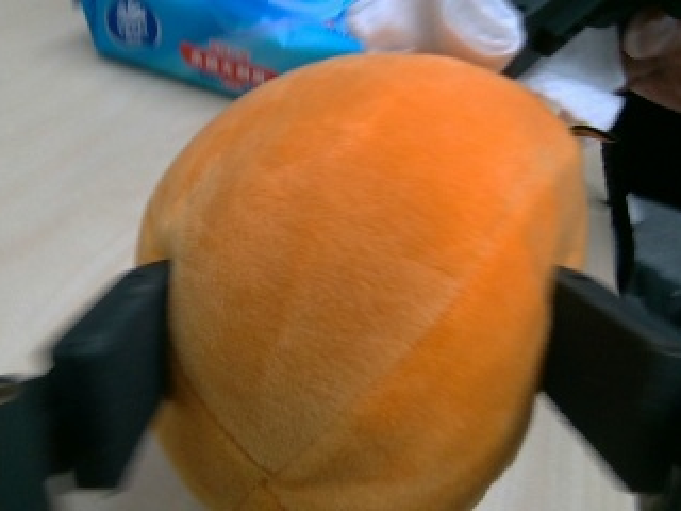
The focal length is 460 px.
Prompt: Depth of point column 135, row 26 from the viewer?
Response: 26.1 cm.

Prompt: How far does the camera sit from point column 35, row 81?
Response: 25.4 cm.

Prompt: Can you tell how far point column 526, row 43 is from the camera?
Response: 12.7 cm.

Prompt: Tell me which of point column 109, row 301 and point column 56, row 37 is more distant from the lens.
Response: Point column 56, row 37.

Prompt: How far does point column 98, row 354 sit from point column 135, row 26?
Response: 26.7 cm.

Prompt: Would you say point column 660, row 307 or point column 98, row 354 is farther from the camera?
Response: Point column 660, row 307.

